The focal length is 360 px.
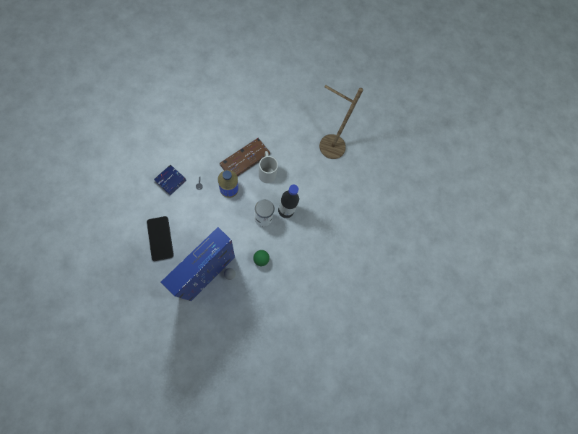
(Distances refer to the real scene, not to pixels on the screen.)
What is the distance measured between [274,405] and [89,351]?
61.2 centimetres

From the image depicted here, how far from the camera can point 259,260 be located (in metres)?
1.216

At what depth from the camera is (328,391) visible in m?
1.178

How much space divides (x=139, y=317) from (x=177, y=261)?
0.215 m

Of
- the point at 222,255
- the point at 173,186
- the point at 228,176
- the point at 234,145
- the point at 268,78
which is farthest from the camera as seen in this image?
the point at 268,78

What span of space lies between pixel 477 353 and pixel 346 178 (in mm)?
780

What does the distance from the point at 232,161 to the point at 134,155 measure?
358mm

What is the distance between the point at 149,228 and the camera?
124.8 centimetres

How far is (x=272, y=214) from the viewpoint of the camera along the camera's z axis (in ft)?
3.919

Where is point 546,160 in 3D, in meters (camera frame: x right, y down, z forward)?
(1.086, -0.236, 1.515)

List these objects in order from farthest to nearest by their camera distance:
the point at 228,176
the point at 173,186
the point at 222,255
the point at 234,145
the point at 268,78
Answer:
1. the point at 268,78
2. the point at 234,145
3. the point at 173,186
4. the point at 228,176
5. the point at 222,255

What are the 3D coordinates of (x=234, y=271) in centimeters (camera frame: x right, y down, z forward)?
(-18.5, 18.5, 122.0)

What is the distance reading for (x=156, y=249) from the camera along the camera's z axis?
1231mm

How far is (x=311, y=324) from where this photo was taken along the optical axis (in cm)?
123.0

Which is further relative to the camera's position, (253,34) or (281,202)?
(253,34)

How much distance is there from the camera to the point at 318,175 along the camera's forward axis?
1.381 meters

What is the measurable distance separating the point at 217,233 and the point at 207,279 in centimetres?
23.6

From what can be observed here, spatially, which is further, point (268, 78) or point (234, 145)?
point (268, 78)

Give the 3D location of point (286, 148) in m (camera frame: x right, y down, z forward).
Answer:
(-0.010, -0.265, 1.397)

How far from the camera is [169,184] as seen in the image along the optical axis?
127.7cm

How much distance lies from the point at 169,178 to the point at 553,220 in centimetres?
150.3

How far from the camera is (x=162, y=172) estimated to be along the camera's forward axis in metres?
1.286

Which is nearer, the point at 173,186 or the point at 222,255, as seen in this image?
the point at 222,255
